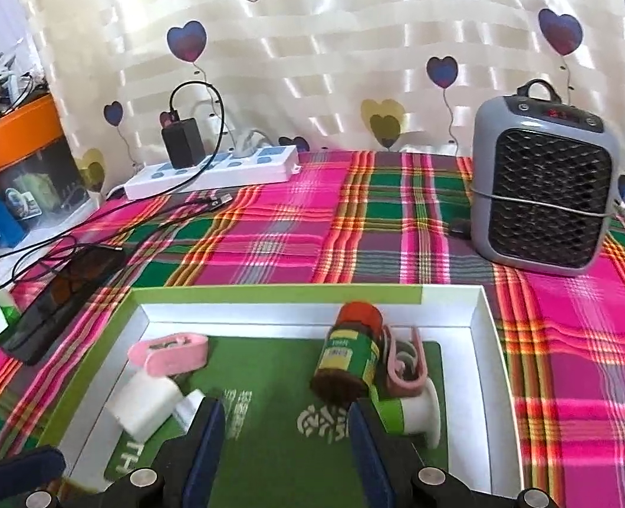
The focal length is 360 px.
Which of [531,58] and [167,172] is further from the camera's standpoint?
[167,172]

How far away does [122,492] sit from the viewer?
59mm

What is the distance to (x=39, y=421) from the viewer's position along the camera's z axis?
0.186 m

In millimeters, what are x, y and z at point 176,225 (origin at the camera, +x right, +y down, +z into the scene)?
(-152, -36, 391)

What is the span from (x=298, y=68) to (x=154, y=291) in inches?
14.32

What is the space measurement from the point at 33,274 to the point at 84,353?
21.9 centimetres

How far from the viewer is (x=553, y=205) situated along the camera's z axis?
0.701 ft

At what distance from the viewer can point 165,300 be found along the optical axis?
0.790 feet

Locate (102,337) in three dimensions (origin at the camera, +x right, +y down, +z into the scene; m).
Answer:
(-0.137, 0.050, 0.204)

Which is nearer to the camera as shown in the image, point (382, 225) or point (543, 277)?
point (543, 277)

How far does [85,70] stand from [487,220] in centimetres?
57.7

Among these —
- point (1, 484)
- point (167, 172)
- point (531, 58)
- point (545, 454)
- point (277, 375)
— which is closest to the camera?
point (1, 484)

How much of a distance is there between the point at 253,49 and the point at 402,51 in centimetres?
19.4

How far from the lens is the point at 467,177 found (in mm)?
411

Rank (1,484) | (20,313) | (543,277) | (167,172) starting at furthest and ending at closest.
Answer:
(167,172), (20,313), (543,277), (1,484)

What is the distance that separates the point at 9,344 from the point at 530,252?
461mm

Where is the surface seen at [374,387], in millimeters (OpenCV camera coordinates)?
(32, 66, 171)

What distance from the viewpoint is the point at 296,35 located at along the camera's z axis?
1.375 feet

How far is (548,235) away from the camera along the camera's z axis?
0.226m

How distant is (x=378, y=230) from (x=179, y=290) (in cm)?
18.2

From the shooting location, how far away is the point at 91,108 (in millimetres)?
469

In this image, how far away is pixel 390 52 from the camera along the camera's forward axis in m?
0.410
